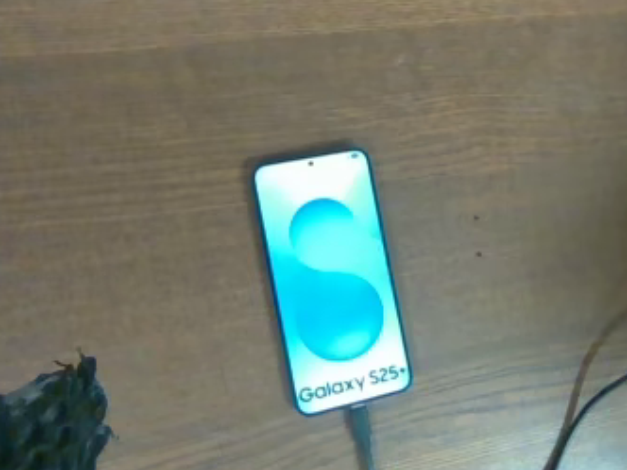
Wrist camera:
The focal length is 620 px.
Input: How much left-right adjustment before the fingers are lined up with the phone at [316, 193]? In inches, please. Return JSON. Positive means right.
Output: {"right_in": -2}
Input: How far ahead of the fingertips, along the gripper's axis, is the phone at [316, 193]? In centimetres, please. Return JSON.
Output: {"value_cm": 28}
